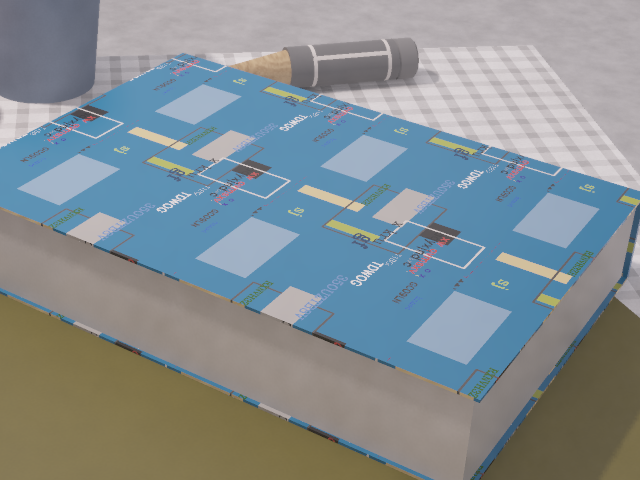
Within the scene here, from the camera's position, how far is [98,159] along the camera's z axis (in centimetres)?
40.8

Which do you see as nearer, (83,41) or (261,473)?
(261,473)

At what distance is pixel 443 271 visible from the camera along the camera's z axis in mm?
358

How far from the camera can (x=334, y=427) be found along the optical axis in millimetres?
343

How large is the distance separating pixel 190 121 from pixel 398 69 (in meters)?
0.147

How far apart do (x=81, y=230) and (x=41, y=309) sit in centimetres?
3.8

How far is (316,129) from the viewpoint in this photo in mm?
435

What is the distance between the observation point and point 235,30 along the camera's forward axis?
9.406 feet

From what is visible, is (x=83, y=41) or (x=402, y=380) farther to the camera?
(x=83, y=41)

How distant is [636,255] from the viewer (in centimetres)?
43.9

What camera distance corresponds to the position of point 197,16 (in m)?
2.932

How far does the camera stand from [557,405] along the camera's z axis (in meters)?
0.362

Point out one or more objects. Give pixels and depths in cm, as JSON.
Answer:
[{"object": "marker", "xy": [338, 63], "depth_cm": 54.1}]

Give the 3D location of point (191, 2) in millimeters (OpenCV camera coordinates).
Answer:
(-324, -598, 3010)

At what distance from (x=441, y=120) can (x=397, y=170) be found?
0.403ft

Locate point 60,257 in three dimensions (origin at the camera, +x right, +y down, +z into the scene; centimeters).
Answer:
(-8.2, 0.5, 37.6)

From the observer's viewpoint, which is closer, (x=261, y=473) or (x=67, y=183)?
(x=261, y=473)

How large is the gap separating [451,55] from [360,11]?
97.25 inches
